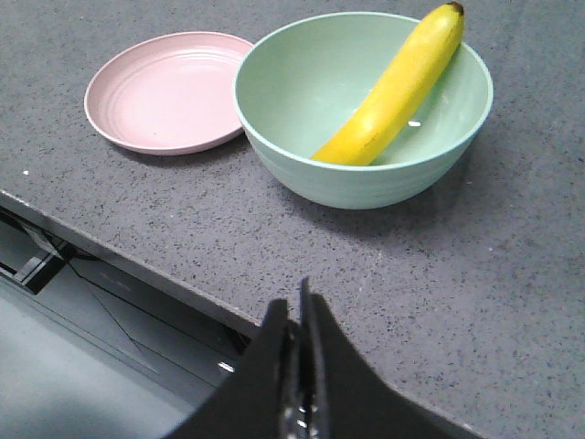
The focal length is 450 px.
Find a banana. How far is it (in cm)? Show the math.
Location: (423, 57)
Edge pixels: (380, 76), (418, 107)
Size in pixels = √((418 − 380)² + (107 − 76)²) = 49 px
Real size ≈ 4.0 cm
Depth = focal length × real size / size in pixels = 450 × 4.0 / 49 = 36.7 cm
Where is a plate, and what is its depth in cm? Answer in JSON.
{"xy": [159, 100], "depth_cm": 49.3}
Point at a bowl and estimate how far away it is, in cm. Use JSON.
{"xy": [305, 77], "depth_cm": 42.5}
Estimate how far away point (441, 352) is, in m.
0.308
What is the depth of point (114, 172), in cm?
43.2
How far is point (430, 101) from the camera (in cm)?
39.9
